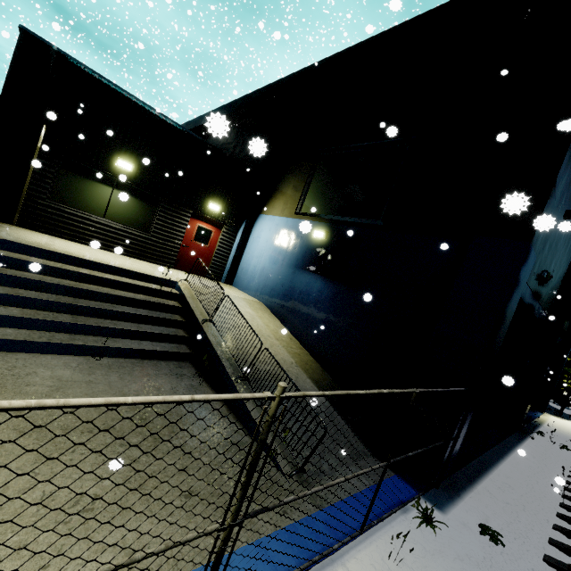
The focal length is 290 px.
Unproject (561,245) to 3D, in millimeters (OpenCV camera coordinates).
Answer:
(9710, -1396, 10039)

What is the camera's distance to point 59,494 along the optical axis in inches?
116

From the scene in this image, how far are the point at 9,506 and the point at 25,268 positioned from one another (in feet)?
17.8

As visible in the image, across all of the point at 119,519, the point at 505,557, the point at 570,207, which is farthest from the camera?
the point at 570,207

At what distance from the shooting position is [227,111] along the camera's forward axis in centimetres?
1573

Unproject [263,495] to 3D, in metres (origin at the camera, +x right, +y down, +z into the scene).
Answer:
(-0.30, 2.86, 3.88)

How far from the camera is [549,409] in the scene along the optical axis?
2166cm

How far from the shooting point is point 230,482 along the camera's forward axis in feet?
12.8

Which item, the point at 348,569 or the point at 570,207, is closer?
the point at 348,569

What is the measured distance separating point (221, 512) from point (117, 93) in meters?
11.4

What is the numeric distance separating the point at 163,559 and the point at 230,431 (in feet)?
7.59

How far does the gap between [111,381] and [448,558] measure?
5957 millimetres

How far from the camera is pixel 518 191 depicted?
221 inches

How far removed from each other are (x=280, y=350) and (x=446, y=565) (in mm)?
5324

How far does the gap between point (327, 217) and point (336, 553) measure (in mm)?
8537

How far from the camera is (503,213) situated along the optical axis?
5.71 m

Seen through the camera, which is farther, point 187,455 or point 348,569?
point 187,455

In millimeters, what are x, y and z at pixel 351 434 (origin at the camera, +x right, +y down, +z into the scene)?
(1446, 3251, 6211)

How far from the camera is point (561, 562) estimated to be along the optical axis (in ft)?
14.6

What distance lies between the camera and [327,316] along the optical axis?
8875 mm

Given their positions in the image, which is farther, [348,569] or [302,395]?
[348,569]

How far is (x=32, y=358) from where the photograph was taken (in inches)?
198

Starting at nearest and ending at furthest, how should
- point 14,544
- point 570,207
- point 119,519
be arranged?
1. point 14,544
2. point 119,519
3. point 570,207
